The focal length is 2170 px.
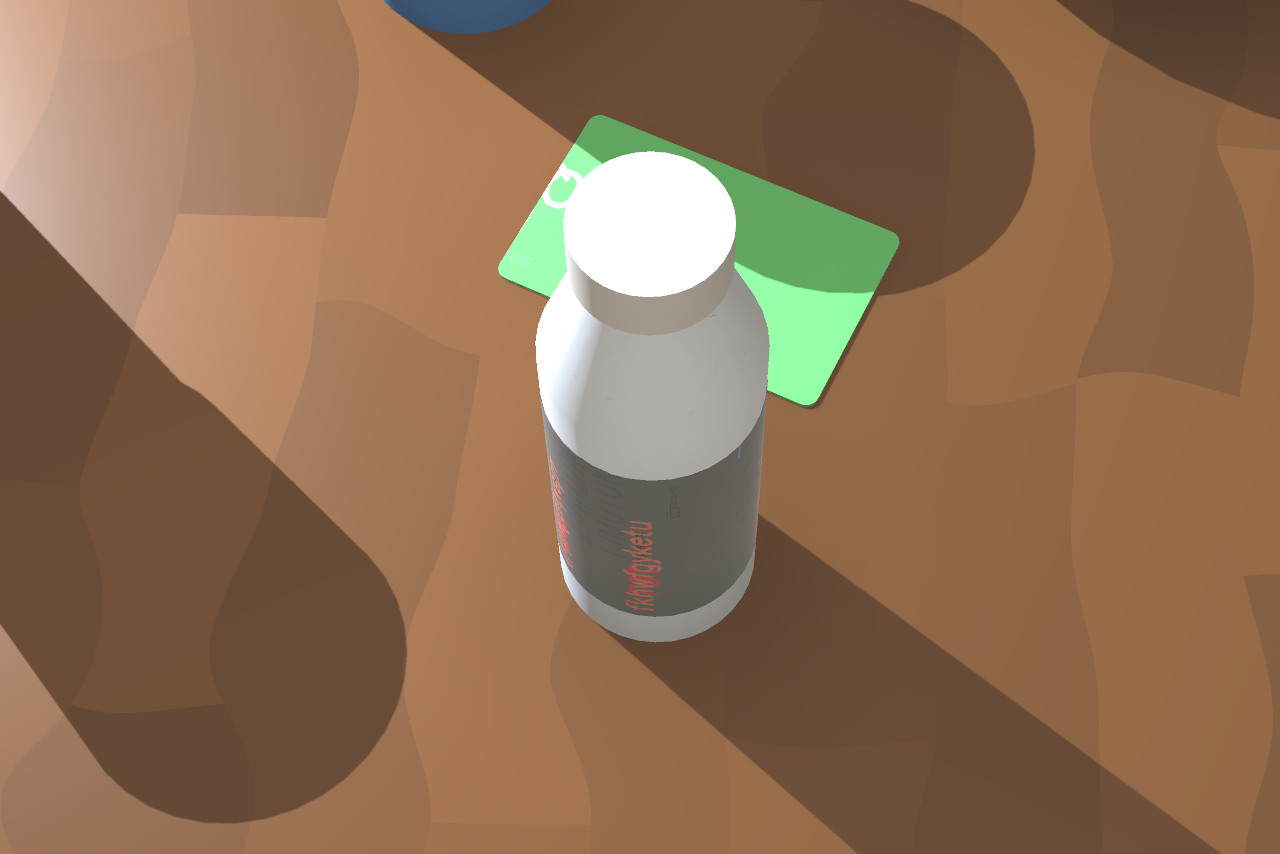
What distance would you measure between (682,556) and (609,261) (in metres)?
0.09

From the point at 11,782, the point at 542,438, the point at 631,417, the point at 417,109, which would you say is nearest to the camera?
the point at 631,417

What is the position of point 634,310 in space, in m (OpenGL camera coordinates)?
(-0.001, 0.020, -0.373)

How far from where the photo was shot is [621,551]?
17.57 inches

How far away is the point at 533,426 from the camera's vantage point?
51.3 centimetres

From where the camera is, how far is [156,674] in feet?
1.59

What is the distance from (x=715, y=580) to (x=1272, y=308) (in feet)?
0.53

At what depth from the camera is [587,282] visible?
1.225 feet

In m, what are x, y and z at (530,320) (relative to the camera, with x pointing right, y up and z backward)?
(-0.027, 0.026, -0.527)

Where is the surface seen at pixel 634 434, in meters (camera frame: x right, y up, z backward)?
(-0.001, -0.001, -0.400)

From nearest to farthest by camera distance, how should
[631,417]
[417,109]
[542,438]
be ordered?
[631,417], [542,438], [417,109]

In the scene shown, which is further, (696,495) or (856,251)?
(856,251)

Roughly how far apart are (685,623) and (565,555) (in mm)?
31

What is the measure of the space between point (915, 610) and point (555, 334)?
5.19 inches

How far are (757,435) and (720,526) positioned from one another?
0.03 m

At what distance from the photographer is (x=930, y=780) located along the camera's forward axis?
1.545 ft

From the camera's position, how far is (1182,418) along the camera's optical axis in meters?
0.51

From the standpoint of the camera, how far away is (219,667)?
486 mm

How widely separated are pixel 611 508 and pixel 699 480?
21 millimetres

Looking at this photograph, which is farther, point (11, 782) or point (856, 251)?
point (856, 251)

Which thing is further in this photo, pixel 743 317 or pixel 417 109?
pixel 417 109

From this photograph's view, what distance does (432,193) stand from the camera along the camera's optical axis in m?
0.55

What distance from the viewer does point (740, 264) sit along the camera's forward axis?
0.53 meters
